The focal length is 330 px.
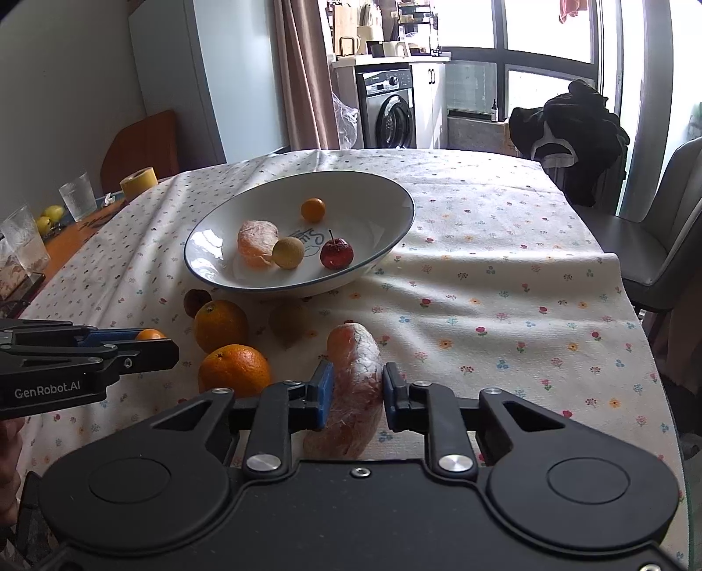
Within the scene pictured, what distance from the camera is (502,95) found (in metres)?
2.165

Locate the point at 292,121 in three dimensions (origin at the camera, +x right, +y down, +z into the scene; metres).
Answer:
(-0.272, -0.673, 1.172)

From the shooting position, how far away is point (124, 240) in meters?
0.387

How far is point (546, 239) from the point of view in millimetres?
278

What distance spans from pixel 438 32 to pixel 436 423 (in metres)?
3.035

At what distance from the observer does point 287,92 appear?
1098 millimetres

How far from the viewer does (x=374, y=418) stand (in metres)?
0.119

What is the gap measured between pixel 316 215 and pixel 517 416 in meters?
0.281

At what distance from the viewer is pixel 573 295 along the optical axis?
21.5 cm

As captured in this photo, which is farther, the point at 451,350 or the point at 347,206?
the point at 347,206

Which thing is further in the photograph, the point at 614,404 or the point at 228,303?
the point at 228,303

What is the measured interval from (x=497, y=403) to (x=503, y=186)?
361 millimetres

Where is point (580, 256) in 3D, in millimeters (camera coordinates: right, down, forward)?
(185, -28, 230)

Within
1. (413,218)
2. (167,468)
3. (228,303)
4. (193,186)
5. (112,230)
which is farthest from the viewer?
(193,186)

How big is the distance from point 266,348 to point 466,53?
2.894m

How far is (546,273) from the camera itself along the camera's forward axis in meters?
0.229

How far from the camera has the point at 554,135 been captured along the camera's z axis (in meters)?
0.891

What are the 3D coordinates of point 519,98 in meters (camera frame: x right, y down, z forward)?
(1.311, -1.576, 2.122)

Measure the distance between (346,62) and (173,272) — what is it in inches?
59.68

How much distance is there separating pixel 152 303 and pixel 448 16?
118.43 inches

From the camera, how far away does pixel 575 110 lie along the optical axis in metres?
0.800

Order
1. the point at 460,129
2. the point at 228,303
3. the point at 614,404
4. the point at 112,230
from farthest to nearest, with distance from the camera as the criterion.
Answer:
the point at 460,129
the point at 112,230
the point at 228,303
the point at 614,404

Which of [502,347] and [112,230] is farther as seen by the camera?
[112,230]
